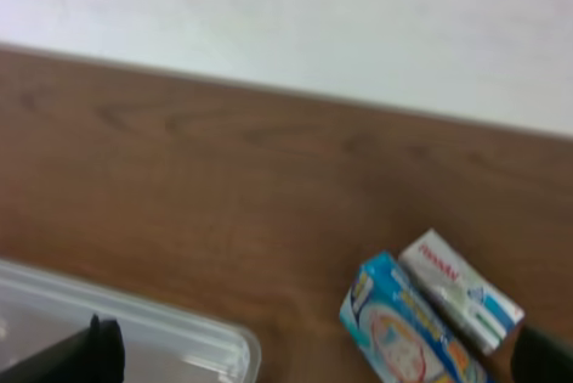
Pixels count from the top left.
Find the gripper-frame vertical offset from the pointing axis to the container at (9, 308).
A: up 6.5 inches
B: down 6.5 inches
B: down 6.5 inches

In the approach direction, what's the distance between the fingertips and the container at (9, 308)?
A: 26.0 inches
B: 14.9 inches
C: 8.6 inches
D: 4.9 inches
C: 8.6 inches

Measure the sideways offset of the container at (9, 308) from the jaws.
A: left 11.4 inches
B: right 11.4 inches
A: left 11.4 inches

